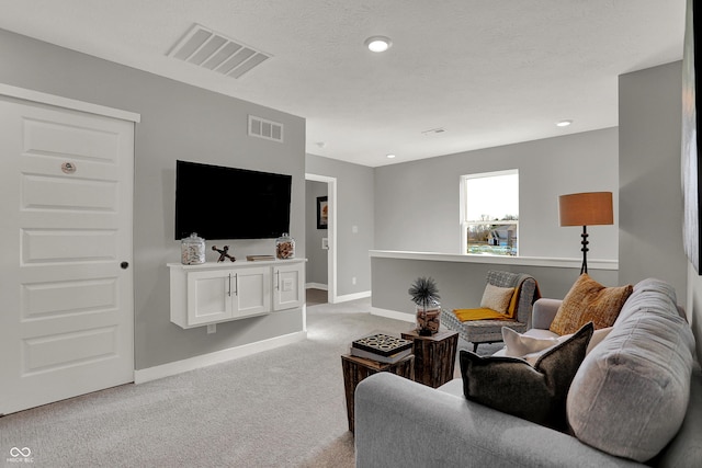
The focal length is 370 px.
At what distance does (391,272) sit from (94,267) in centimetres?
350

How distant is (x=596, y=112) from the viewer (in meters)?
4.01

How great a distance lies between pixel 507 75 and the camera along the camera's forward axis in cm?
305

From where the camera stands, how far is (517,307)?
11.3ft

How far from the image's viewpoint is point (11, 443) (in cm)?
211

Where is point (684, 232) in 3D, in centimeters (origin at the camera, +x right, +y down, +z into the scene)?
(150, 0, 168)

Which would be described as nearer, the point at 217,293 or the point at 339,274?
the point at 217,293

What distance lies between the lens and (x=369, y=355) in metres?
2.14

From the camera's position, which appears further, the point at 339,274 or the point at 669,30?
the point at 339,274

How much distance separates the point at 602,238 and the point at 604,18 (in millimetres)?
3212

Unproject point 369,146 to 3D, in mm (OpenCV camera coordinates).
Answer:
(266, -1288, 5469)

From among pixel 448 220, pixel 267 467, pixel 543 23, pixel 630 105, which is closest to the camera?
pixel 267 467

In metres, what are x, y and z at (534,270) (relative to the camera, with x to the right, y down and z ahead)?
(1.96, 0.39, 3.98)

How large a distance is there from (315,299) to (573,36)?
5.25m

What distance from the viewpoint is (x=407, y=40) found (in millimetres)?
2496

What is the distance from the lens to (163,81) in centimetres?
313

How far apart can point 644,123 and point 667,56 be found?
48cm

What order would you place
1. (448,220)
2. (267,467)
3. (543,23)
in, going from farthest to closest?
(448,220)
(543,23)
(267,467)

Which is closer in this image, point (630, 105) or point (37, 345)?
point (37, 345)

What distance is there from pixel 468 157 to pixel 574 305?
12.8ft

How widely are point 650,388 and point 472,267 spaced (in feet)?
12.0

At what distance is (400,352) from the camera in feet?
7.04

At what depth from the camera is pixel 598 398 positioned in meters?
0.88
